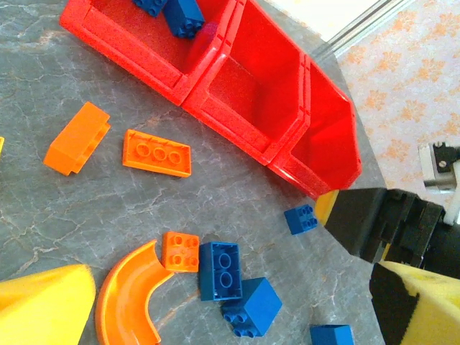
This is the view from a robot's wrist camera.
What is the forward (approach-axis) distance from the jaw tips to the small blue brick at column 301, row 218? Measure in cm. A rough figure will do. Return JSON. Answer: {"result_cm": 22}
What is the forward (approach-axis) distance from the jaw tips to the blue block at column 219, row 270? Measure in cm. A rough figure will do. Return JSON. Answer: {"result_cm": 12}
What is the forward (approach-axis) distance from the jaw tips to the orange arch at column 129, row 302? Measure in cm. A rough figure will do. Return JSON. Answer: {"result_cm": 7}
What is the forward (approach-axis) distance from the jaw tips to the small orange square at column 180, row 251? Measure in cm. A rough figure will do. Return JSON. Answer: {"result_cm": 12}
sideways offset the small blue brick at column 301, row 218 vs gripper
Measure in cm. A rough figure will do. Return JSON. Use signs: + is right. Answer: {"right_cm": 9}
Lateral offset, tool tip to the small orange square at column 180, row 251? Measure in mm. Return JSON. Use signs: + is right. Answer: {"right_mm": -43}
